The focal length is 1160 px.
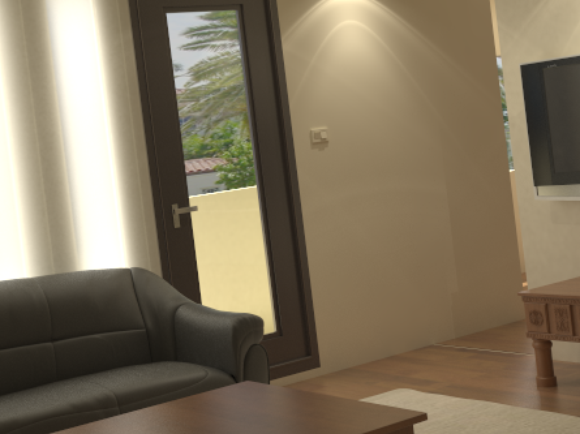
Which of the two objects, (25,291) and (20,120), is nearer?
(25,291)

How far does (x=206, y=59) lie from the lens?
6.57m

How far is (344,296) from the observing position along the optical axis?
7078mm

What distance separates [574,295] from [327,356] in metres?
1.74

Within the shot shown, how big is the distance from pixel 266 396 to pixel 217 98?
8.61 ft

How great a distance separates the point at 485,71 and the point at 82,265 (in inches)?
129

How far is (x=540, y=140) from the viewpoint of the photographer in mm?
6349

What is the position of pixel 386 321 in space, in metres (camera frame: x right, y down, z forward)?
(0.60, 0.65, 7.28)

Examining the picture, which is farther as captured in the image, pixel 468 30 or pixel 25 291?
pixel 468 30

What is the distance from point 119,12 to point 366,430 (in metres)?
3.21

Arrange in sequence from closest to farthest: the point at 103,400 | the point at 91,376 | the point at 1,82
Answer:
the point at 103,400, the point at 91,376, the point at 1,82

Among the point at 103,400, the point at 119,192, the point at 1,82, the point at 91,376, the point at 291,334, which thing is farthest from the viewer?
the point at 291,334

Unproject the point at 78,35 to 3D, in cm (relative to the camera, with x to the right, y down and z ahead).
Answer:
(-111, -95, 600)

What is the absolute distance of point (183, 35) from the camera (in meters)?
6.47

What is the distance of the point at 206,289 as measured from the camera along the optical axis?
6548 mm

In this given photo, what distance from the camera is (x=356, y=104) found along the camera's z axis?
23.5 ft

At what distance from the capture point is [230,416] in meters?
4.14

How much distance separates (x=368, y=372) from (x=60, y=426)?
2.55 meters

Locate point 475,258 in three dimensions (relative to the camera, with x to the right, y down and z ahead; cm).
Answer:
(123, 28, 775)

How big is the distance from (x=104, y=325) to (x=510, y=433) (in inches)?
77.3

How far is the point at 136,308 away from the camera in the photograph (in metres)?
5.74

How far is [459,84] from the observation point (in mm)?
7700

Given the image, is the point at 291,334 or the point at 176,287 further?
the point at 291,334
